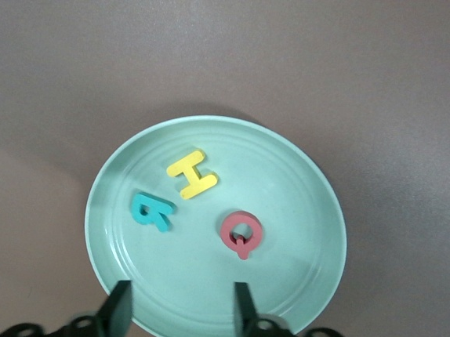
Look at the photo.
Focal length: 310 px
Q1. Would the tool's pointing direction hit within 4 centimeters of the mint green plate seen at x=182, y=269?
A1. yep

Q2. Estimate how far from the lens the mint green plate is. Roughly is fine.
A2. 27 centimeters

